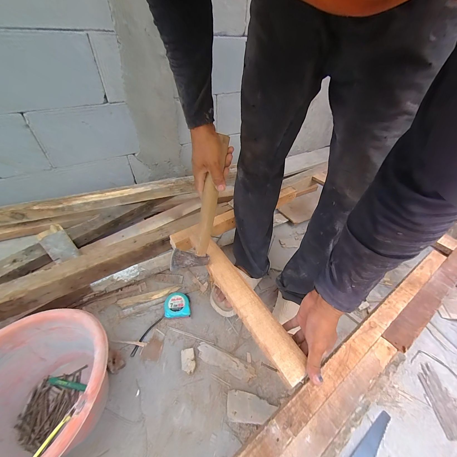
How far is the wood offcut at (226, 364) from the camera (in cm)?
59.3
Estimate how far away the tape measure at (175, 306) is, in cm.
68.5
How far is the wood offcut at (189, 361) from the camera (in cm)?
58.3
